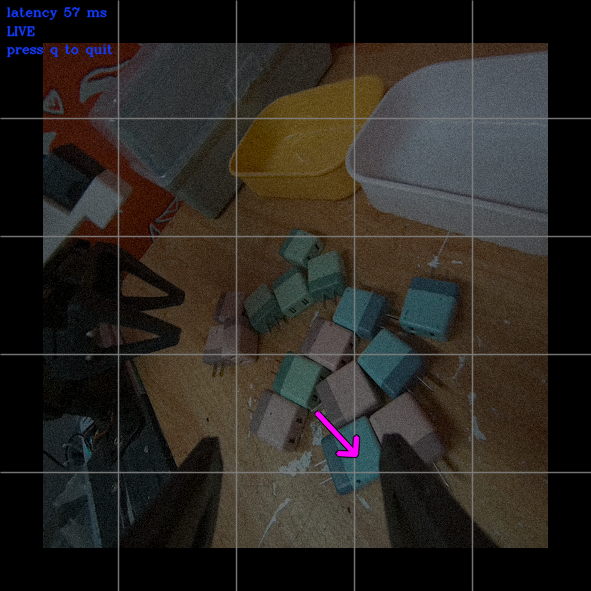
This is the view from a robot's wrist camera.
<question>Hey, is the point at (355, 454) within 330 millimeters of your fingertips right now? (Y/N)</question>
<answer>Y</answer>
